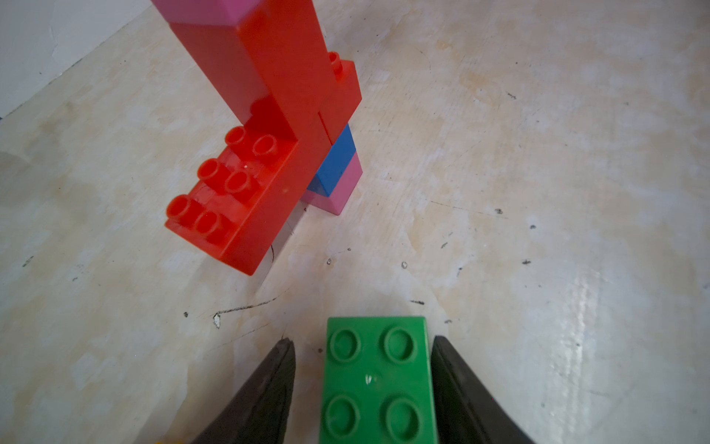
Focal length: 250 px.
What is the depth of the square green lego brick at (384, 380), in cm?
7.7
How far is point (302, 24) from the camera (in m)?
0.078
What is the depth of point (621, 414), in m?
0.085
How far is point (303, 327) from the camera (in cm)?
11.9
